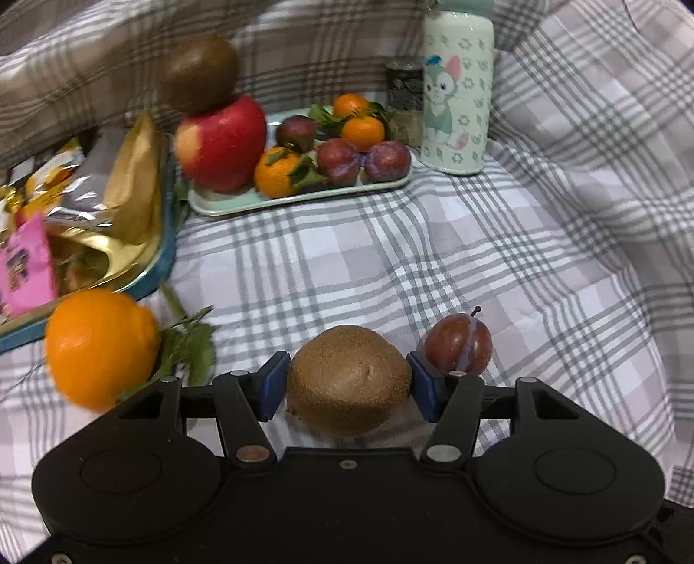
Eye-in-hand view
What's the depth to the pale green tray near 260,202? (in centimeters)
23.0 cm
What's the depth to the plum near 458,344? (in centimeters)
16.0 cm
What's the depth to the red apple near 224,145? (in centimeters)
19.8 cm
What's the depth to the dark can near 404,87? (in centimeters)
27.2 cm
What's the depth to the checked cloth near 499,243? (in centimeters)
23.7 cm
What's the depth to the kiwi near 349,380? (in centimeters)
11.8 cm
